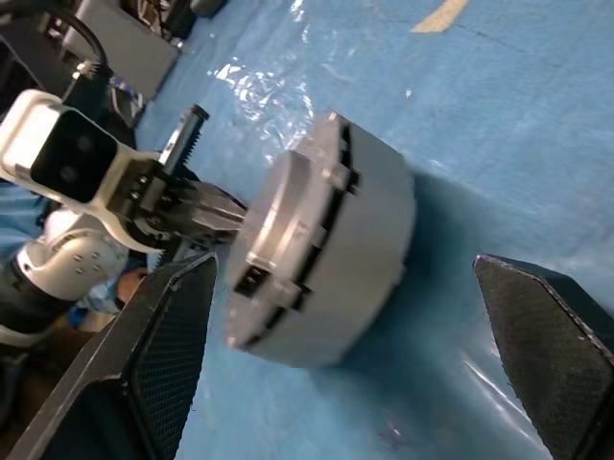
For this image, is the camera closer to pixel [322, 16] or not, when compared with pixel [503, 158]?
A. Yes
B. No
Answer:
B
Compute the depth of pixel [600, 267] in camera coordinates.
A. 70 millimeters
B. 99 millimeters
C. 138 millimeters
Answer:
B
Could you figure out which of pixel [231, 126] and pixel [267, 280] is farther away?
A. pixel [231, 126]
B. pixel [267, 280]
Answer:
A
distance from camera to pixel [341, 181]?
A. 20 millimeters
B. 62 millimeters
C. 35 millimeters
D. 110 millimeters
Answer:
D
